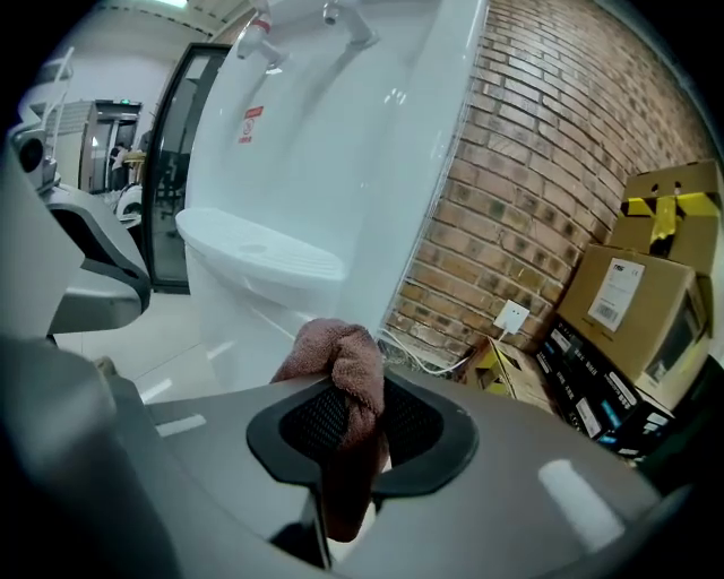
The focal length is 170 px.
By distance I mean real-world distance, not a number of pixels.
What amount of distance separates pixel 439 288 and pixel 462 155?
1.255 feet

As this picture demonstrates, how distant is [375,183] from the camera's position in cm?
9.5

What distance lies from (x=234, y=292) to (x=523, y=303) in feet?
2.128

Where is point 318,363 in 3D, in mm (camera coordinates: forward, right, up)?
(97, -28, -48)

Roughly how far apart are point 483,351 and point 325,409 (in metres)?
0.512

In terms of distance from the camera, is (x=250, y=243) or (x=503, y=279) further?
(x=503, y=279)

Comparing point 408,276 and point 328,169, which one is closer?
point 328,169

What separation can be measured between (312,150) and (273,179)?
0.153 feet

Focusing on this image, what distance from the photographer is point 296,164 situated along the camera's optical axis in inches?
4.58

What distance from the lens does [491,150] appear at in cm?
32.1

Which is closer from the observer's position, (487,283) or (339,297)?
(339,297)

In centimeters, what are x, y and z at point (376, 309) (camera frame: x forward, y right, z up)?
(10.0, 0.7, -1.5)

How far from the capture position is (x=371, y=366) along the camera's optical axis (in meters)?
0.087

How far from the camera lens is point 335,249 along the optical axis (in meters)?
0.119

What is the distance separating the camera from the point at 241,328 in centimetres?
15.8

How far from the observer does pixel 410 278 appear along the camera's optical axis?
20.05 inches

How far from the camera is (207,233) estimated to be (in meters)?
0.102

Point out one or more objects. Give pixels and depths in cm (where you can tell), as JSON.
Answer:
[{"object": "water dispenser", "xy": [329, 170]}, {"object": "brown cloth", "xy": [341, 363], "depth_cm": 8.8}, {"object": "white cable", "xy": [433, 372]}]
